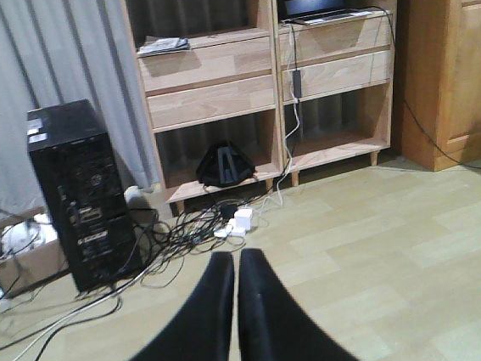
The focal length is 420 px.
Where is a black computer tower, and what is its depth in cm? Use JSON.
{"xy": [81, 193], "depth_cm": 143.2}
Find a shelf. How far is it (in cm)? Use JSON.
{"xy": [208, 82], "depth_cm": 174.9}
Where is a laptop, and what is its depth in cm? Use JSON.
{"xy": [318, 7], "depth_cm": 194.2}
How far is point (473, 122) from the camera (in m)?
2.047
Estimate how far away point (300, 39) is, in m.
1.795
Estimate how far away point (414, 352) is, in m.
1.175
